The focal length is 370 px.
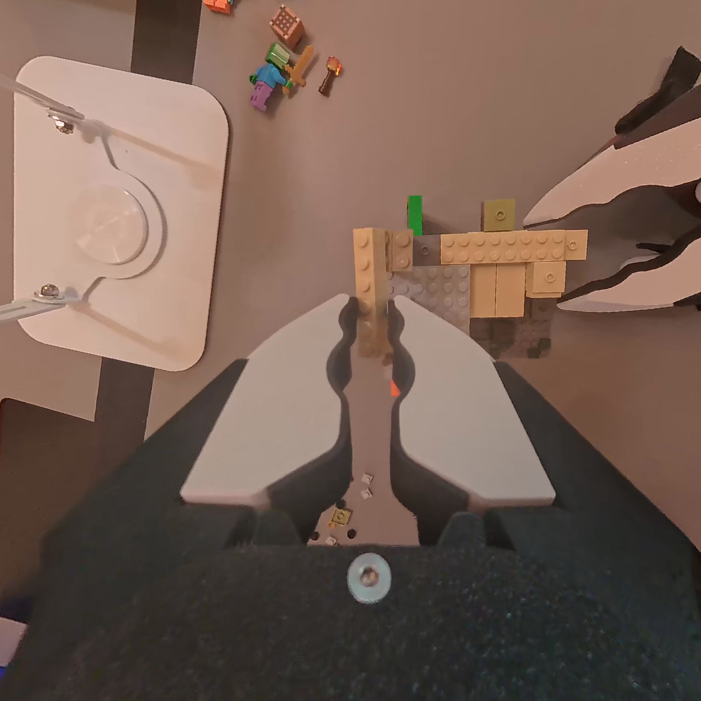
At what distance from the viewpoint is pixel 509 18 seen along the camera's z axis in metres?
0.231

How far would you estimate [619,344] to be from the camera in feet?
0.917

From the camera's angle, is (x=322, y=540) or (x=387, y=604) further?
(x=322, y=540)

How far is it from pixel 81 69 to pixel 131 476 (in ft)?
1.154

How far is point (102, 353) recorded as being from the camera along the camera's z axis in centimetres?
33.7

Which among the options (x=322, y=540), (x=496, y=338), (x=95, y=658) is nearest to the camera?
(x=95, y=658)

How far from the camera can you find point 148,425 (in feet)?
1.167

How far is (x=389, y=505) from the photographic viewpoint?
346 mm

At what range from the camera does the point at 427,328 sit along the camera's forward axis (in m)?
0.105

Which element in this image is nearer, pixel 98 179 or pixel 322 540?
pixel 98 179

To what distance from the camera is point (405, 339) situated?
4.01 inches

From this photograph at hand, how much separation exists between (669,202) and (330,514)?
0.381 metres

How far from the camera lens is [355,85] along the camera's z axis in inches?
10.10

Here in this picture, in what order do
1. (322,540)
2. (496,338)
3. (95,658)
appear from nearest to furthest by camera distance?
(95,658), (496,338), (322,540)

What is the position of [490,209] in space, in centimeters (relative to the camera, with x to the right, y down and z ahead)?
(7.7, -7.6, 18.6)

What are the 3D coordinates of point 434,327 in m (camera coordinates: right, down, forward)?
(0.026, -0.007, 0.107)

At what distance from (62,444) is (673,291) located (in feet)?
1.614

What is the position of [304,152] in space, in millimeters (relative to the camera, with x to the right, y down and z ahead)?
(-34, -154, 274)

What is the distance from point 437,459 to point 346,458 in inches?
0.74

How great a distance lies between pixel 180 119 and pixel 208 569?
323 millimetres

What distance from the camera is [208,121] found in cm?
27.4

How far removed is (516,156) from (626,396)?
214 millimetres
